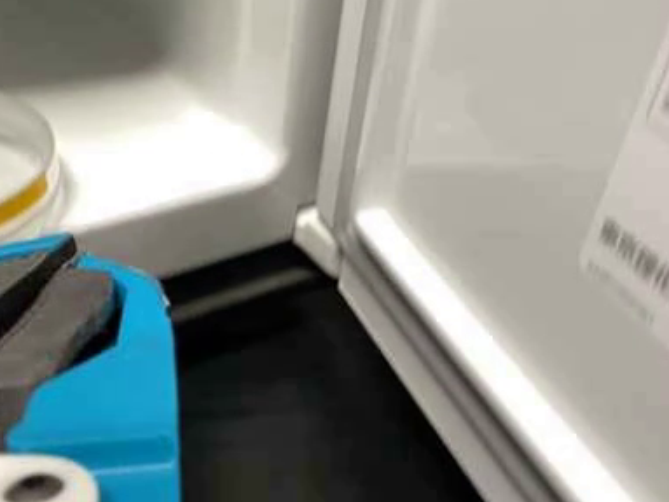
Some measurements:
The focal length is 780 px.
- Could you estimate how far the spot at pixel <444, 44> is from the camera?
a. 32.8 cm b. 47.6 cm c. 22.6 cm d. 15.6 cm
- c. 22.6 cm
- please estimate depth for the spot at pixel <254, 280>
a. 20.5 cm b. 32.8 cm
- b. 32.8 cm
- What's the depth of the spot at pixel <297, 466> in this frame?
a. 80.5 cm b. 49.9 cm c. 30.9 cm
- c. 30.9 cm
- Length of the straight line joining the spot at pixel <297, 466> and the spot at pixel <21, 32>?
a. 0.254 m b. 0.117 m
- a. 0.254 m
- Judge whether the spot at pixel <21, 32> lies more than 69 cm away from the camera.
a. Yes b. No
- b. No
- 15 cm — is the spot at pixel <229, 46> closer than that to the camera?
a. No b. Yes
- a. No
